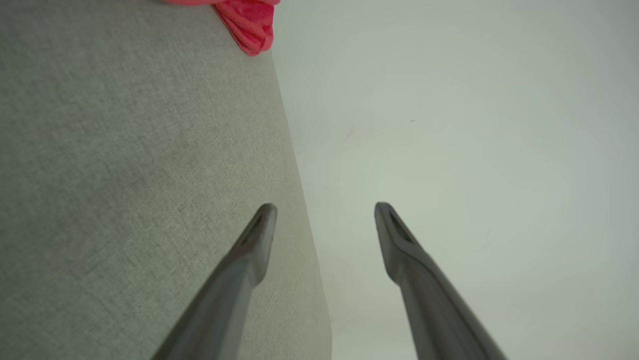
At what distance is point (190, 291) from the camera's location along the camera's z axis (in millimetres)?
144

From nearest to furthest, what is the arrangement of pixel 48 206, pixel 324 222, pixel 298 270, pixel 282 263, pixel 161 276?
1. pixel 48 206
2. pixel 161 276
3. pixel 282 263
4. pixel 298 270
5. pixel 324 222

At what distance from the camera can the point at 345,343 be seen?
118.5 cm

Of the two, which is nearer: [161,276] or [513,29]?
[161,276]

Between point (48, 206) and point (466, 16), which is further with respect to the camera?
point (466, 16)

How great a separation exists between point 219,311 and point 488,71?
672 millimetres

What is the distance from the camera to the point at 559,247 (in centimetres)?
75.2

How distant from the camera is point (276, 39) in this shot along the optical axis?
22.02 inches

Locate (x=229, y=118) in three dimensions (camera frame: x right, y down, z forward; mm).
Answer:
(-71, -43, 198)

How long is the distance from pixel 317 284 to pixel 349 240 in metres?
0.364

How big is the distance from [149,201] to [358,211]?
69.2cm

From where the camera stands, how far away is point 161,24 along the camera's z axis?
13.8 cm

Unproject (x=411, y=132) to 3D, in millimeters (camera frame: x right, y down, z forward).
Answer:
(233, -101, 628)

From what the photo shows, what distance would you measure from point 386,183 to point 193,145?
0.620 m

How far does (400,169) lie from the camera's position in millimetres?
684

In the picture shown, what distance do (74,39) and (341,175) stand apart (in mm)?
647

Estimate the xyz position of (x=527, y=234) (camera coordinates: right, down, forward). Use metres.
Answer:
(0.637, 0.192, 0.740)

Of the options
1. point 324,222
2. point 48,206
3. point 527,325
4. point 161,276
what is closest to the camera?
point 48,206

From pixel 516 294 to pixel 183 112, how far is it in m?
1.184

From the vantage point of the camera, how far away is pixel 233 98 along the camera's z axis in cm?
20.7

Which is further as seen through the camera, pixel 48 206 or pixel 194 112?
pixel 194 112

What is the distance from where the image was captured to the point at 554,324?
0.943 m

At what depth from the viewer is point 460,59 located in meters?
0.535
